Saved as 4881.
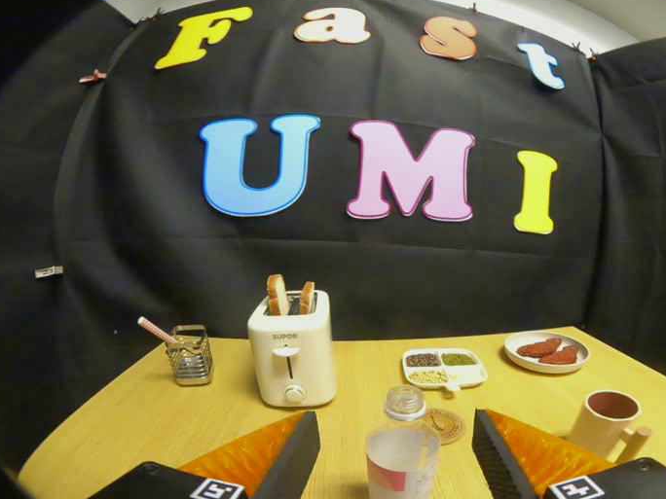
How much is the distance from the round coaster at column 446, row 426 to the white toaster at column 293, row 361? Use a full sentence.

As the crow flies, the round coaster at column 446, row 426 to the white toaster at column 293, row 361 is 9.7 in.

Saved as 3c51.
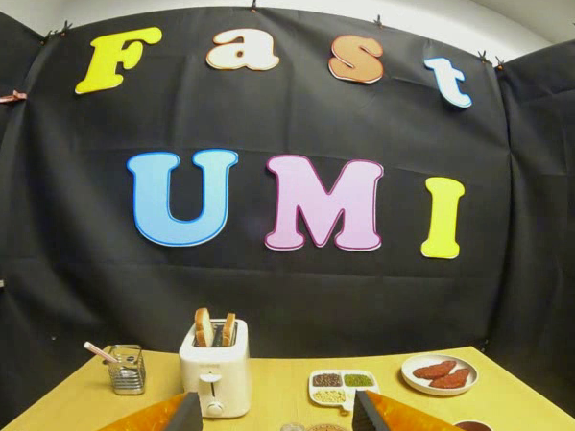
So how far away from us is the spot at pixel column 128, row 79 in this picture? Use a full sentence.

The spot at pixel column 128, row 79 lies at roughly 32.4 in from the camera.

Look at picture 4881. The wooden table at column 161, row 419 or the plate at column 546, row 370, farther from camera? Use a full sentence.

As for the wooden table at column 161, row 419 and the plate at column 546, row 370, the farther away is the plate.

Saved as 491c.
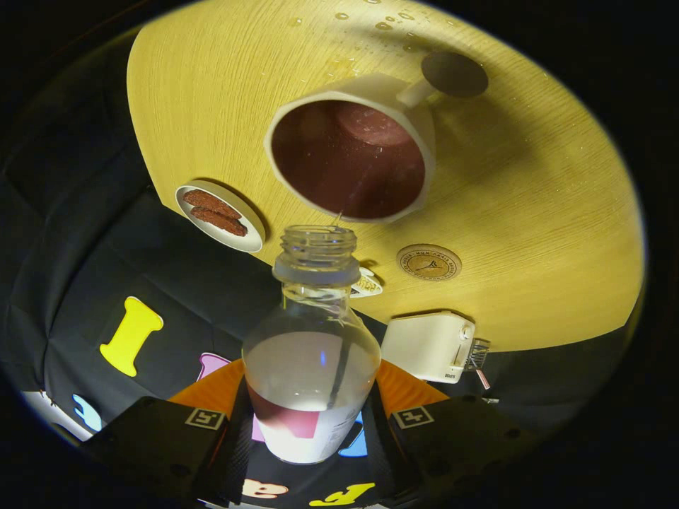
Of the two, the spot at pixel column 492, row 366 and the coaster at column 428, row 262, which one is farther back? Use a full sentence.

Comparing the spot at pixel column 492, row 366 with the coaster at column 428, row 262, the object at greater depth is the spot at pixel column 492, row 366.

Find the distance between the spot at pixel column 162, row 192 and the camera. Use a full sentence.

Relative to the camera, the spot at pixel column 162, row 192 sits at a depth of 17.7 in.

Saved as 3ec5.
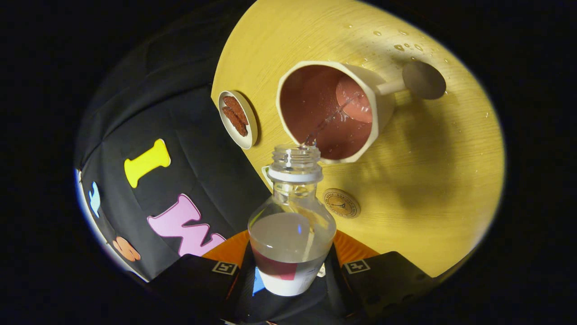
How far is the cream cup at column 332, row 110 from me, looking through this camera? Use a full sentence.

The cream cup at column 332, row 110 lies at roughly 6.5 in from the camera.

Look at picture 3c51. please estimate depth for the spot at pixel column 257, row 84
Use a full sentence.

The spot at pixel column 257, row 84 is at a depth of 35.1 in.

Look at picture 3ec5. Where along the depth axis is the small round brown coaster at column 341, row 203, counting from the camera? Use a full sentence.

The estimated depth of the small round brown coaster at column 341, row 203 from the camera is 12.4 in.

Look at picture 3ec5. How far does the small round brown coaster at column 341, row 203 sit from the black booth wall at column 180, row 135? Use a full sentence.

The Euclidean distance from the black booth wall at column 180, row 135 to the small round brown coaster at column 341, row 203 measures 30.6 in.

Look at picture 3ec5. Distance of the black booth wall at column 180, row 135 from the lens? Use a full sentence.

The range from the camera to the black booth wall at column 180, row 135 is 22.8 in.

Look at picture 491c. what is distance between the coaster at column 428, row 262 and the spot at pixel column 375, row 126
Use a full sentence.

The real-world distance between the coaster at column 428, row 262 and the spot at pixel column 375, row 126 is approximately 9.3 in.

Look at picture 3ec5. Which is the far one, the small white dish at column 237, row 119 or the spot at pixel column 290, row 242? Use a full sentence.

Of the small white dish at column 237, row 119 and the spot at pixel column 290, row 242, the one farther from the camera is the small white dish at column 237, row 119.

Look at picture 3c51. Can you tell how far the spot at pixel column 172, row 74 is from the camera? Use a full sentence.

The camera's distance to the spot at pixel column 172, row 74 comes out to 33.4 in.

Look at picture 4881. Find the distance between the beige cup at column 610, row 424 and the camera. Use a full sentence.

The distance from the camera to the beige cup at column 610, row 424 is 7.6 in.

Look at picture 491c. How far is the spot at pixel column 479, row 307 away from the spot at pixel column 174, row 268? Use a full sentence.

The spot at pixel column 479, row 307 and the spot at pixel column 174, row 268 sit about 32.9 in from each other.

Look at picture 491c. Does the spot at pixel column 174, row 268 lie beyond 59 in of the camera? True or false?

False.

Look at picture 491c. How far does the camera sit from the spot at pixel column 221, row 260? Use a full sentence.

The spot at pixel column 221, row 260 lies at roughly 26.0 in from the camera.

